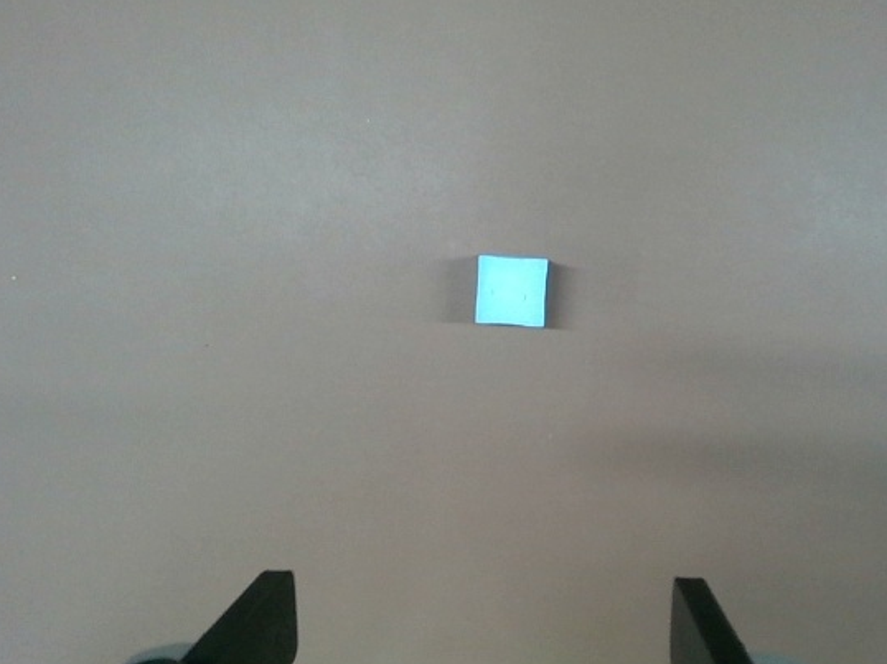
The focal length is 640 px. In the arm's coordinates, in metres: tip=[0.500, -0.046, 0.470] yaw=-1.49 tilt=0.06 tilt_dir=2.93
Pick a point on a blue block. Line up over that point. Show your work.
Blue block: pixel (513, 282)
Going straight down, the gripper lands at: (522, 366)
Offset right in the picture ≈ -0.004 m
Offset up in the picture ≈ 0.082 m
Picture right, in the arm's axes = (cos(yaw), sin(yaw)) = (cos(-1.49), sin(-1.49)) = (0.081, -0.997)
Picture up, in the arm's axes = (-sin(yaw), cos(yaw)) = (0.997, 0.081)
Move = offset right * picture right + offset up * picture up = -0.004 * (0.081, -0.997) + 0.082 * (0.997, 0.081) = (0.081, 0.011) m
Target = tip + move = (0.500, -0.046) + (0.081, 0.011) = (0.581, -0.035) m
Distance to move = sqrt(0.081^2 + 0.011^2) = 0.082 m
Lined up before the move (within 0.02 m)? 0.082 >= 0.02, so no
